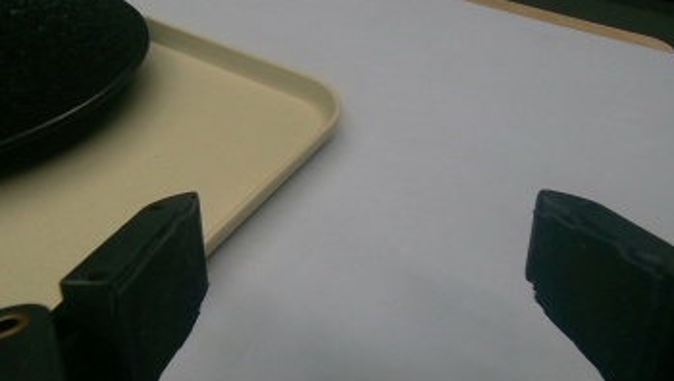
Of the spot at (126,318) and the spot at (245,162), the more remote from the camera is the spot at (245,162).
The distance from the camera to the spot at (139,203) is 176mm.
The spot at (599,14) appears at a camera distance of 1443mm.
Checking the spot at (619,35) against the spot at (594,339), the one with less depth is the spot at (594,339).
Relative to the camera, the spot at (609,364) sits at a depth of 76mm.
The actual distance between the spot at (609,364) and the spot at (619,35) is close to 484mm.
